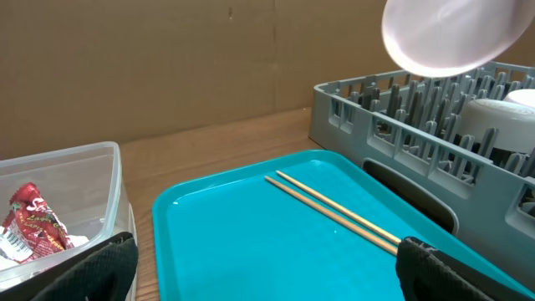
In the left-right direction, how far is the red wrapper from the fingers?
Roughly 212 millimetres to the left.
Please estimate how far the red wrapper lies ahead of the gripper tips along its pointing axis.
Still 115 millimetres.
